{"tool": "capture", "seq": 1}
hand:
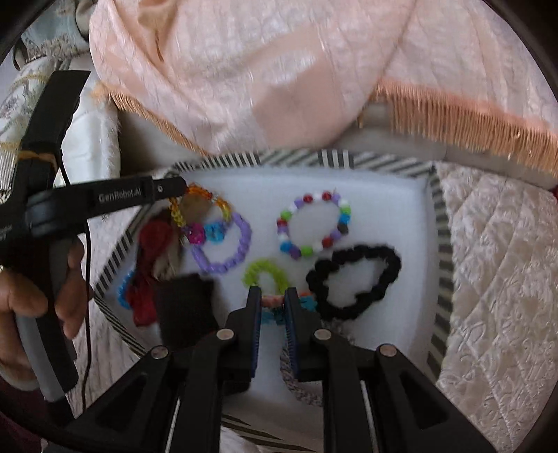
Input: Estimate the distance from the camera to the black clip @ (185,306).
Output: I'd estimate 5.5 inches.
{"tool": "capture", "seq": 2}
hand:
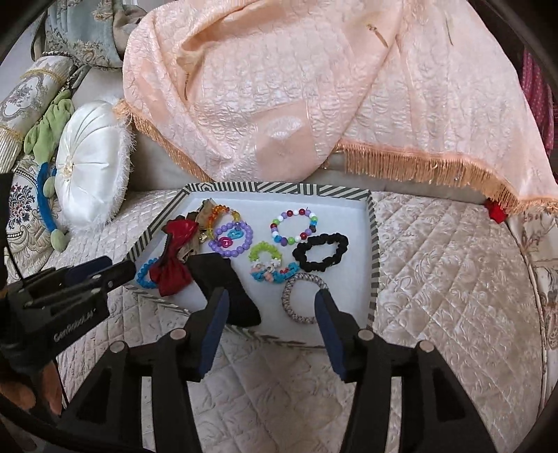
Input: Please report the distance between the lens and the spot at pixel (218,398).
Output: Roughly 6.2 inches from the viewpoint.
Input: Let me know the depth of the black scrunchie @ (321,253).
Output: 10.3 inches from the camera.
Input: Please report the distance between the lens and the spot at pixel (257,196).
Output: Maybe 14.0 inches.
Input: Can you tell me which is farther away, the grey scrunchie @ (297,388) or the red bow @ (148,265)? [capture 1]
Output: I'd go with the red bow.
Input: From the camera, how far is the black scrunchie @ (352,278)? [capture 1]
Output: Maybe 5.8 inches.
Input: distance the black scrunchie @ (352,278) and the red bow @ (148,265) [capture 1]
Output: It comes to 7.5 inches.
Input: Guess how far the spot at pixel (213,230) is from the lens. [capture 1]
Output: It's about 8.4 inches away.
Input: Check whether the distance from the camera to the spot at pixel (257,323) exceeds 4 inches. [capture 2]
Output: Yes
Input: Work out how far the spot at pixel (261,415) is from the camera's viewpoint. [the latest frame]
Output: 5.6 inches, roughly.
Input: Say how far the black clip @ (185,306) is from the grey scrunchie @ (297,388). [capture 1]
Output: They're about 3.8 inches apart.
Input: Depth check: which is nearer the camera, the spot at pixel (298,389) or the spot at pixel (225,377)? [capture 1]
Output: the spot at pixel (225,377)
